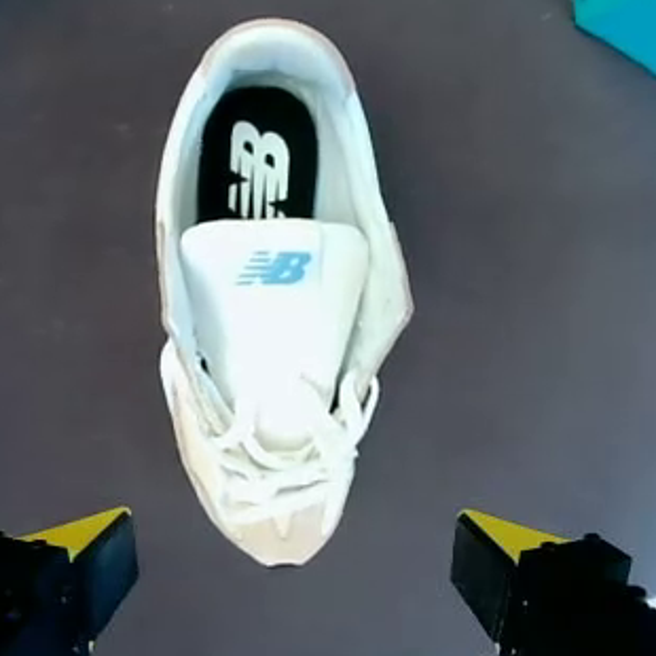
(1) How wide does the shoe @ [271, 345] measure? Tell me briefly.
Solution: The width across the shoe @ [271, 345] works out to 9.2 cm.
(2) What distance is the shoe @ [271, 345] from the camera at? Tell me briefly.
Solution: From where the picture was taken, the shoe @ [271, 345] is about 17.6 cm away.
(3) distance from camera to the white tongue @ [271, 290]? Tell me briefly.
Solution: Measured from the camera, the white tongue @ [271, 290] is 16.5 cm away.
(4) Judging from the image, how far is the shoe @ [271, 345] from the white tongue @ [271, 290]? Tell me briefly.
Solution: The straight-line distance between the shoe @ [271, 345] and the white tongue @ [271, 290] is 2.3 cm.
